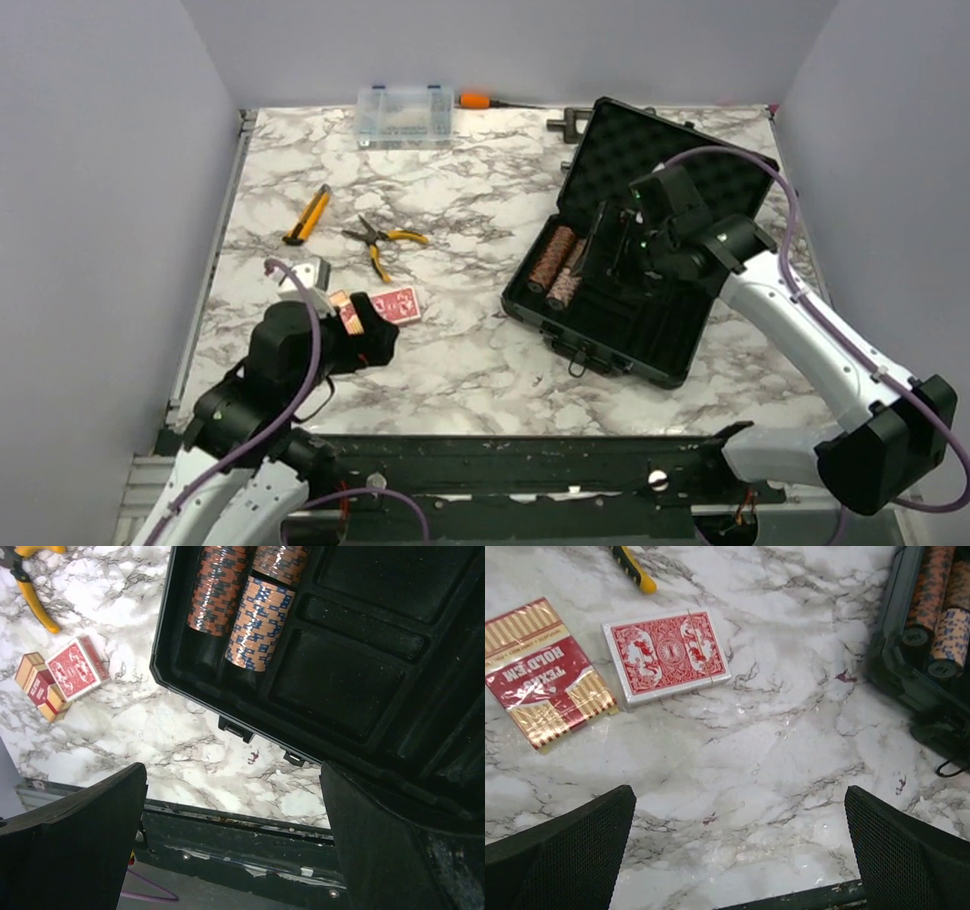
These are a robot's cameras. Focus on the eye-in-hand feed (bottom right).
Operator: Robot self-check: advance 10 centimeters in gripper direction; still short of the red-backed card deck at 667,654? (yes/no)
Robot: Yes
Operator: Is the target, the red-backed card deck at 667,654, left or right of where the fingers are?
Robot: left
